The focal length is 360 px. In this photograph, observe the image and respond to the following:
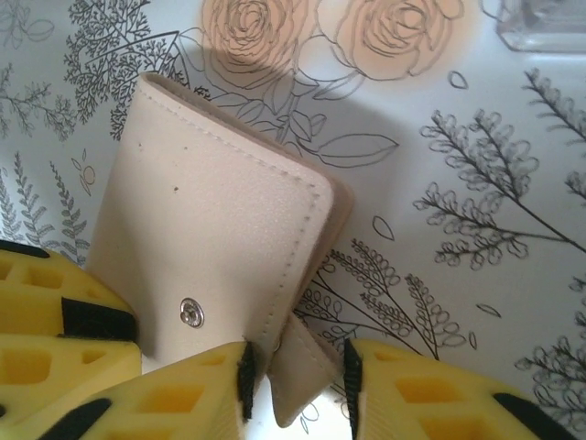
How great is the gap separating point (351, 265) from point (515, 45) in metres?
0.06

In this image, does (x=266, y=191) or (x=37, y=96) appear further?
(x=37, y=96)

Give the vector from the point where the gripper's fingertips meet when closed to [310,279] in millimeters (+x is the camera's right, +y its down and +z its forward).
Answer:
(3, -20, 4)

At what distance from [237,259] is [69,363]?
4.7 cm

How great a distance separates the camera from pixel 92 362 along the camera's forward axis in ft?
0.29

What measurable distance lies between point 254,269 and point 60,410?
0.05 meters

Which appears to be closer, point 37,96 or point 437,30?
point 437,30

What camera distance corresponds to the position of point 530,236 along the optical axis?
7.4 cm

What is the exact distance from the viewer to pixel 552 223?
0.235 ft

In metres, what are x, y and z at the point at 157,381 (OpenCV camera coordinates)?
(-0.027, 0.031, 0.069)

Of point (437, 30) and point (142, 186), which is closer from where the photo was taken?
point (437, 30)

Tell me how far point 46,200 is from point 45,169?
0.046ft

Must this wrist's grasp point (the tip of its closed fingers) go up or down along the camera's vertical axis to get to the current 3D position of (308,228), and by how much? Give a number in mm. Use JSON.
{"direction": "up", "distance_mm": 34}

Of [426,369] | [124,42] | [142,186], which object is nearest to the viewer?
[426,369]

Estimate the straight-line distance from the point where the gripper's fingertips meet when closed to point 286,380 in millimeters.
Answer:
7

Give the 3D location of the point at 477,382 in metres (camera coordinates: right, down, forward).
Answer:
(0.034, 0.030, 0.066)

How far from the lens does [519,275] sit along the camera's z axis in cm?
7.5

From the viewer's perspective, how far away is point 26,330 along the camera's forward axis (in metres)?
0.10

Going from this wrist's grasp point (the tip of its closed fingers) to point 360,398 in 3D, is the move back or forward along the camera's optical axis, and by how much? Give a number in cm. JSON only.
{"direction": "back", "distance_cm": 1.7}

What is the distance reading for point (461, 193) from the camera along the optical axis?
0.260 feet

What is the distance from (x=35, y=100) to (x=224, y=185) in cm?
13.1

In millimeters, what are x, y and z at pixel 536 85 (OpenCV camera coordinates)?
(48, -27, 71)

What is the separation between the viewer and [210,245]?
88mm

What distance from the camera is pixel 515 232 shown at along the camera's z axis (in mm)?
75

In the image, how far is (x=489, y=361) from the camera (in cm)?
7.9

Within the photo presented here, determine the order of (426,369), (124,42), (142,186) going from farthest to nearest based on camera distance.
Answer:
(124,42) → (142,186) → (426,369)

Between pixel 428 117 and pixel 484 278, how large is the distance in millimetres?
38
